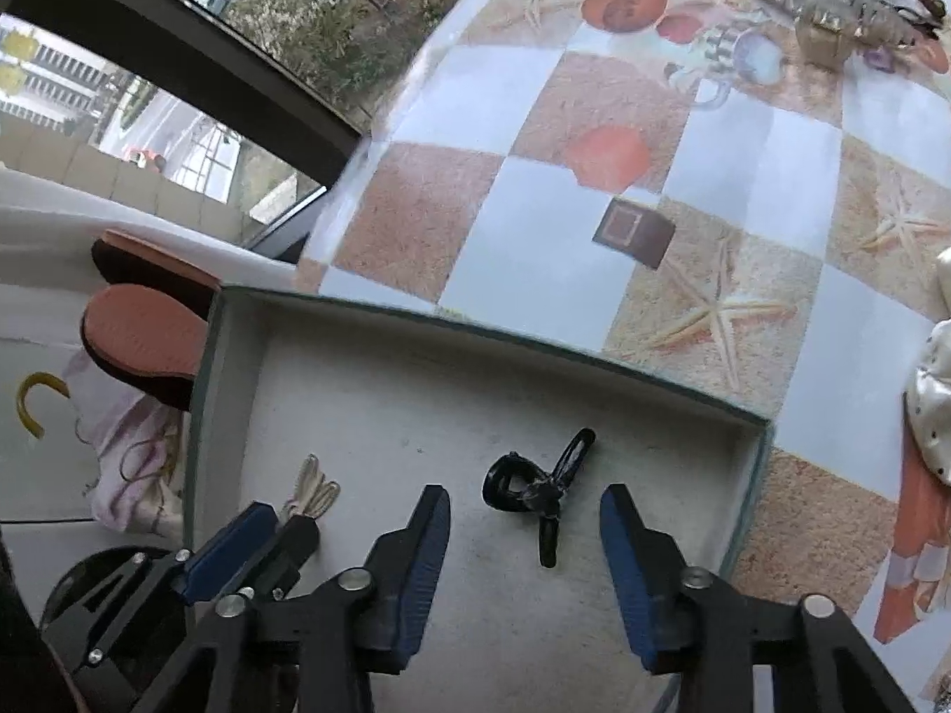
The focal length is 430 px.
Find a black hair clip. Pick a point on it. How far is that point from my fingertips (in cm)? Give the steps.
Where the fingertips would meet: at (526, 507), depth ≈ 12.9 cm
Black hair clip: at (538, 488), depth ≈ 11.9 cm
Ahead = object depth - fingertip depth = 11.9 - 12.9 = -1.0 cm
Right of the fingertips ≈ 0.3 cm
Down from the fingertips ≈ -0.9 cm
Straight-line distance = √(ahead² + right² + down²) = √((-1.0)² + 0.3² + (-0.9)²) = 1.4 cm
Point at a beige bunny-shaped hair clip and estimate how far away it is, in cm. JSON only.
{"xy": [314, 488], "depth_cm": 16.4}
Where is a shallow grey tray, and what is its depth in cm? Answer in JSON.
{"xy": [748, 507], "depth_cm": 9.0}
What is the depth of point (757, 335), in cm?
12.3
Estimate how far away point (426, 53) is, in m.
0.177
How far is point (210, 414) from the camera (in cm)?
16.2
